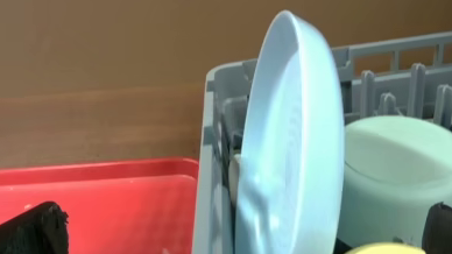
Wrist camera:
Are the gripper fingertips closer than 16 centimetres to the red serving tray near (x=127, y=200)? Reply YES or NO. NO
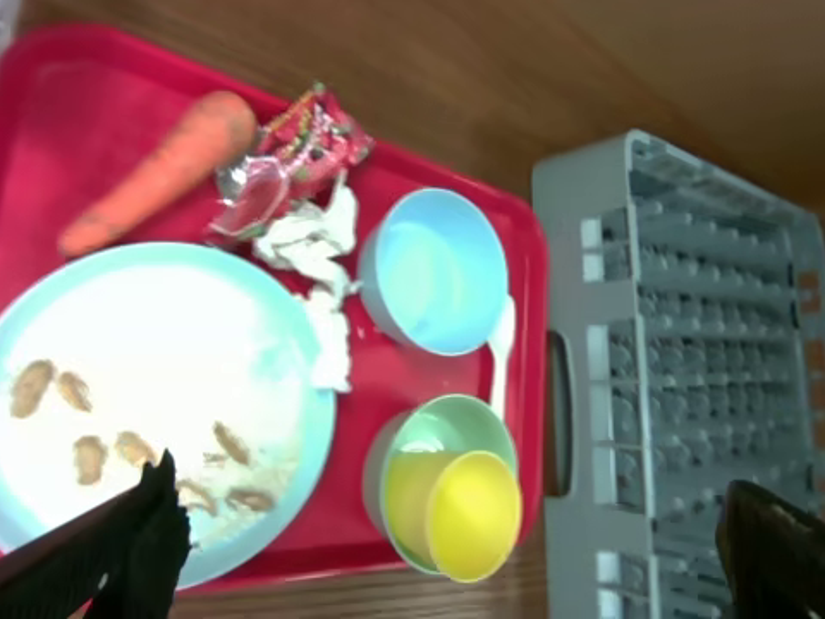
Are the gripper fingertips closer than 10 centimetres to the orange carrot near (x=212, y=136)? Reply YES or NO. NO
